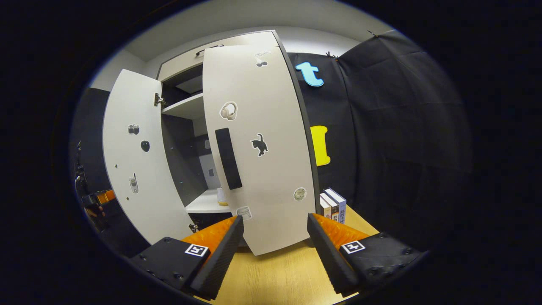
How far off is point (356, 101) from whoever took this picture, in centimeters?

81.8

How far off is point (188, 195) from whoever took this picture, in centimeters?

48.0

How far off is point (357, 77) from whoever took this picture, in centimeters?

72.1

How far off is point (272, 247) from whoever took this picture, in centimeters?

39.6

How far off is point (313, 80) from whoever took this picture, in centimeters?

82.3

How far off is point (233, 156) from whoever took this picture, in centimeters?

31.8

